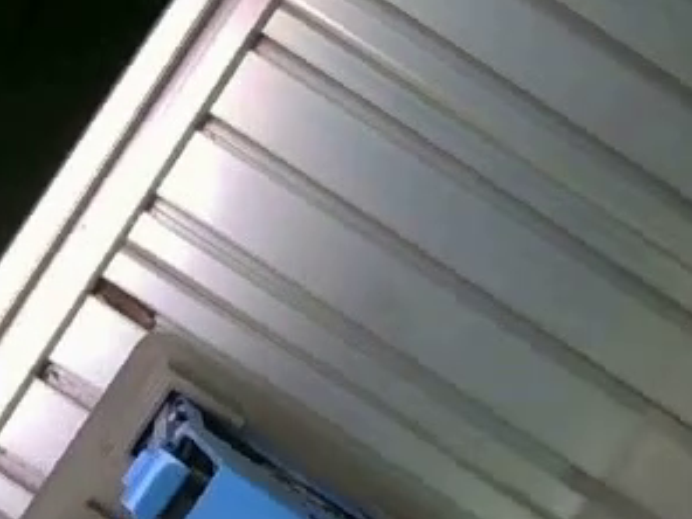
Query: Please report the distance between the lens and the point at (115, 291).
[A] 14.4 inches
[B] 7.3 inches
Result: A
Query: How far is the blue-framed disk at (230, 510) from the point at (471, 80)?
[A] 9.4 inches
[B] 13.5 inches
Result: A
Query: How far is the point at (1, 19) to the point at (676, 160)?
[A] 18.3 inches
[B] 38.6 inches
Result: B
Query: I'm trying to tell which is farther from the camera, the blue-framed disk at (230, 510) or the point at (400, 260).
[A] the blue-framed disk at (230, 510)
[B] the point at (400, 260)
Result: B
Query: What's the camera depth reading for the point at (122, 101)?
[A] 35.0 inches
[B] 22.4 inches
[C] 14.4 inches
Result: C
